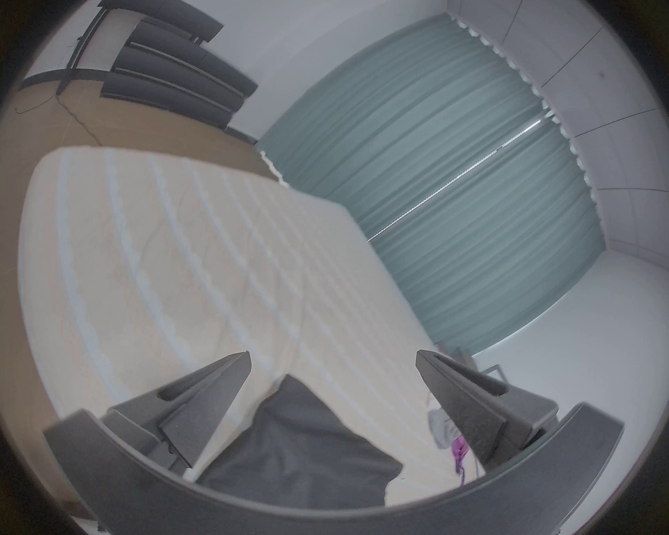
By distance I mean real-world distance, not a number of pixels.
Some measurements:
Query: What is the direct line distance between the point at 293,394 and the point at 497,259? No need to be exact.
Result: 188 cm
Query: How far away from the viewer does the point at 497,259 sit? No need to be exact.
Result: 128 cm
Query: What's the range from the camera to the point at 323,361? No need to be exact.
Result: 30 cm
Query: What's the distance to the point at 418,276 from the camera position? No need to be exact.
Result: 157 cm
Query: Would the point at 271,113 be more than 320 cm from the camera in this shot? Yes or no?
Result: no
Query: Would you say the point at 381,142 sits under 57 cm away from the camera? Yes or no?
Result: no
